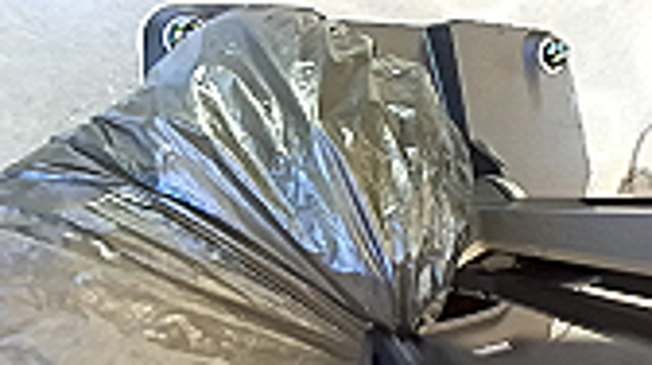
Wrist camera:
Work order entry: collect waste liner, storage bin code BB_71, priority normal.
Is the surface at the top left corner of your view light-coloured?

Yes, it's light.

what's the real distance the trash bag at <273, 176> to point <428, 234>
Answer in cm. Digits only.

8.7

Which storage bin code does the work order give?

BB_71

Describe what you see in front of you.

A shiny, translucent grey plastic bag fills much of the left and centre, gathered tightly near the bottom. Behind it and to the right are grey-beige panels with dark edges and small round fittings, along with a bar-like part. The background is a pale, plain surface.

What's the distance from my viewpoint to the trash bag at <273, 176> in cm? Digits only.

13.9

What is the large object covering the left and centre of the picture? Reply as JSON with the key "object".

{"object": "plastic bag"}

